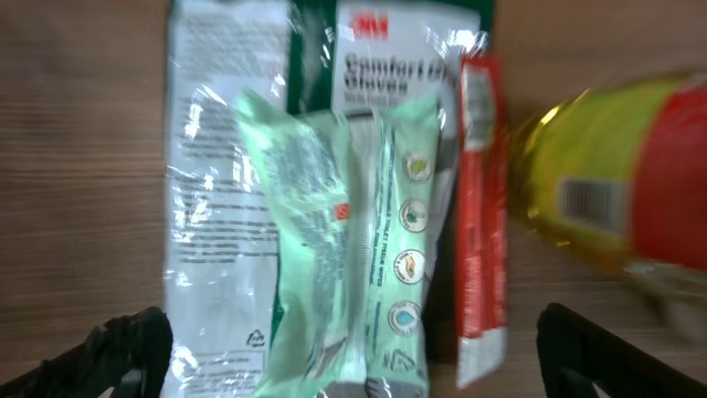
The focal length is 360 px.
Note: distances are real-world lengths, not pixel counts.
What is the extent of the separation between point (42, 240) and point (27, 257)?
0.48 inches

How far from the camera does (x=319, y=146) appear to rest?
0.416 ft

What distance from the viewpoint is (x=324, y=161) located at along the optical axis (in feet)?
0.42

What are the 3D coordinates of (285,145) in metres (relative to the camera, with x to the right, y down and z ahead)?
(-0.025, -0.019, 0.126)

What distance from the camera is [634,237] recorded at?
0.10 metres

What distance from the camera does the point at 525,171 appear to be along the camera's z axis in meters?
0.15

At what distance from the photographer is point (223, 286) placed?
0.16 meters

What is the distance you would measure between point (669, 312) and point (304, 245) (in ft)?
0.60

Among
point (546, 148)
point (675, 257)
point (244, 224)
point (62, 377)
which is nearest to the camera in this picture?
point (62, 377)

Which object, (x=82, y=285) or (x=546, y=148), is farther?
(x=82, y=285)

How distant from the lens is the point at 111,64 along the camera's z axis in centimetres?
16.7

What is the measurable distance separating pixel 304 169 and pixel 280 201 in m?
0.01

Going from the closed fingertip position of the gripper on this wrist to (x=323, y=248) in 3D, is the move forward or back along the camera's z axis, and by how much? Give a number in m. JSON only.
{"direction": "forward", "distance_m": 0.035}

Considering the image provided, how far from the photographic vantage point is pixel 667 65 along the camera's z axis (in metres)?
0.16

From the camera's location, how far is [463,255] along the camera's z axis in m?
0.15

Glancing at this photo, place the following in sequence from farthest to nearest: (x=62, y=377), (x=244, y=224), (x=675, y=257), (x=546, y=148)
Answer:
(x=244, y=224)
(x=546, y=148)
(x=675, y=257)
(x=62, y=377)

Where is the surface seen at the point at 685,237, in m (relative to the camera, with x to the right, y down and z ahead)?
(0.076, 0.009, 0.082)

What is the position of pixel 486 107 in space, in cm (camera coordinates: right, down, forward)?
(5.4, -3.8, 14.8)

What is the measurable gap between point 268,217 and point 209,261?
0.03 meters

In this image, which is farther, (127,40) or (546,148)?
(127,40)

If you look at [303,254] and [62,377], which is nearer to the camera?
[62,377]

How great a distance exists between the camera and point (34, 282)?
17.8cm

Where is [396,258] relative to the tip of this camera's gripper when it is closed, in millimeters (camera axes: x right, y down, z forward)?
(16, -12, 37)

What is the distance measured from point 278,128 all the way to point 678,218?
11.5 cm

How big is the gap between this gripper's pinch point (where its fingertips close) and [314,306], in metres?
0.04

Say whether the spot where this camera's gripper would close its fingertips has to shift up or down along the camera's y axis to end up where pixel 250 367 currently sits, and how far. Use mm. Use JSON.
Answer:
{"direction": "down", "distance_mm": 44}

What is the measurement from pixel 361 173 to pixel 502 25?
0.324 feet
